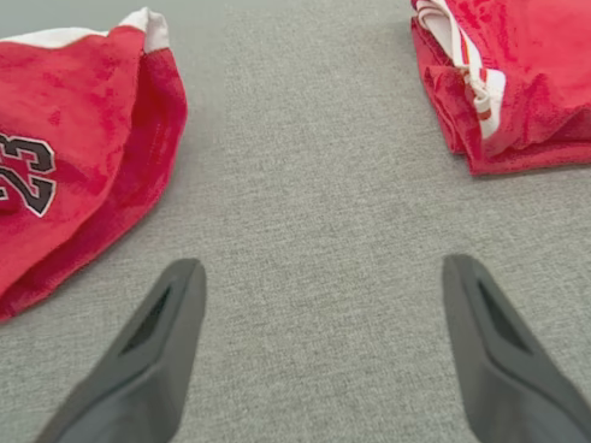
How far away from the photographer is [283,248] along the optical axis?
231mm

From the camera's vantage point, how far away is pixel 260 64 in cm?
34.9

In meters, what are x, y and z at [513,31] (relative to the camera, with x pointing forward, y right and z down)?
(0.300, 0.110, -0.096)

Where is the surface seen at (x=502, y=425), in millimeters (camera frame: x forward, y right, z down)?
(80, 28, 28)

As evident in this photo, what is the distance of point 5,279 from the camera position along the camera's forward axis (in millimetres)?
210

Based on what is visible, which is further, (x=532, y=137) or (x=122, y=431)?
(x=532, y=137)

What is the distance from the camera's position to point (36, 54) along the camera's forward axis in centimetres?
25.7

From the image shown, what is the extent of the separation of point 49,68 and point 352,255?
0.495 ft

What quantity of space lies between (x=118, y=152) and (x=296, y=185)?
7.5cm

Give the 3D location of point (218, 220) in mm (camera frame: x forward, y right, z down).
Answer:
(244, -31, 0)

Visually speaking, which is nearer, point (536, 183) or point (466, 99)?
point (536, 183)

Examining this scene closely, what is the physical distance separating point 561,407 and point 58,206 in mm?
205

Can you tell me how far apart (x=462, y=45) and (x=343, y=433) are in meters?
0.198

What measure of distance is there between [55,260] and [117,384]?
0.527 feet

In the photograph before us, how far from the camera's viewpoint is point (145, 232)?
0.241 metres

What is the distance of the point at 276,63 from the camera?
13.78 inches

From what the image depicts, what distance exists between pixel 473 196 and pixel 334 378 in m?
0.104

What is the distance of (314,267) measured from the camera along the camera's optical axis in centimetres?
22.3

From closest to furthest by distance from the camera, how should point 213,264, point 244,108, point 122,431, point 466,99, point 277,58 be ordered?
point 122,431 < point 213,264 < point 466,99 < point 244,108 < point 277,58

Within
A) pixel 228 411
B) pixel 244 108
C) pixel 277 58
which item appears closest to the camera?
pixel 228 411

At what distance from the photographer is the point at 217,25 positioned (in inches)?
16.05

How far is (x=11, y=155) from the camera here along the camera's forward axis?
0.231 m
